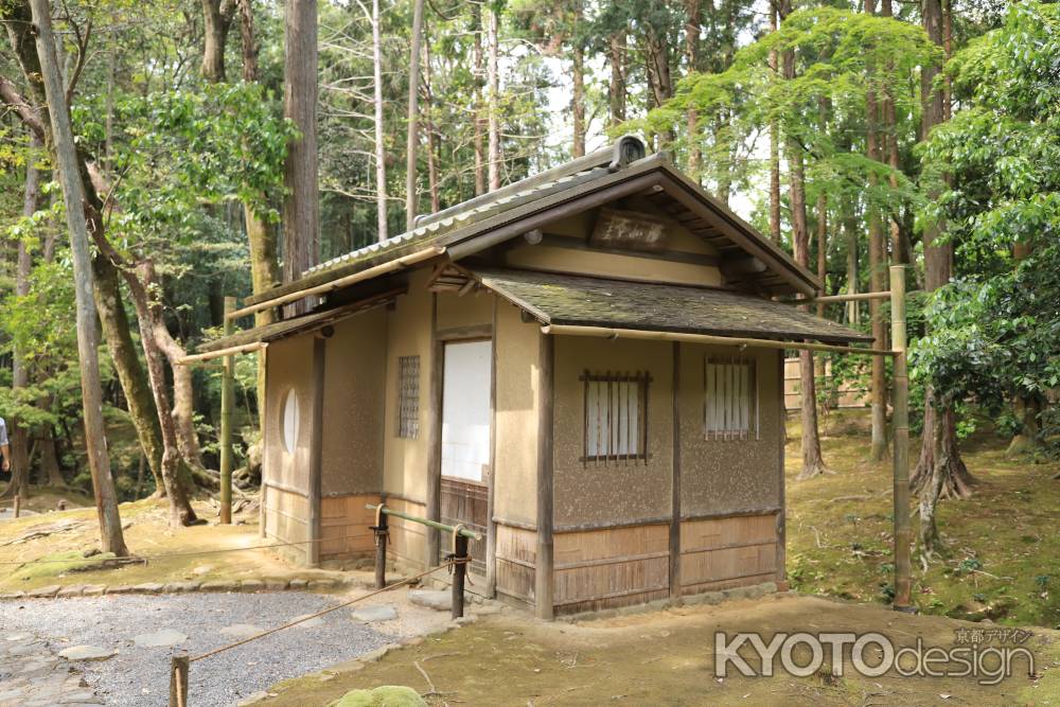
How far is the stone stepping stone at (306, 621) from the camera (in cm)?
787.5
